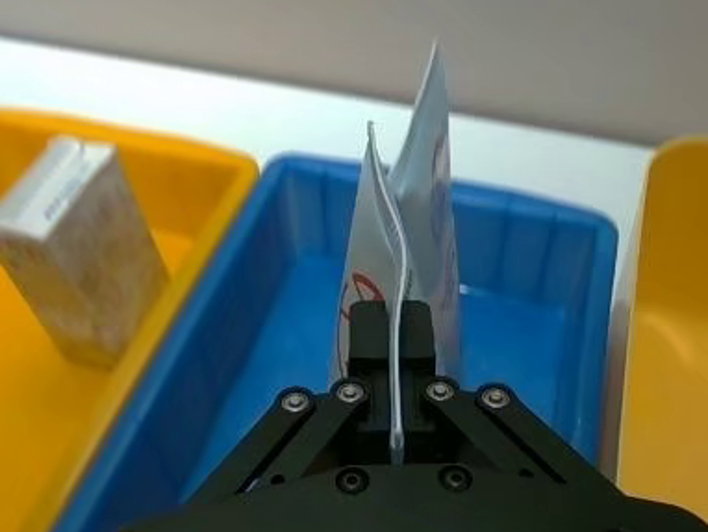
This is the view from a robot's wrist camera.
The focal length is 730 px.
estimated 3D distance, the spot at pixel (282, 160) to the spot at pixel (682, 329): 9.1 in
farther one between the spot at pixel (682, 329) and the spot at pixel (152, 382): the spot at pixel (682, 329)
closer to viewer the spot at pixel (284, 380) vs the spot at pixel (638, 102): the spot at pixel (284, 380)
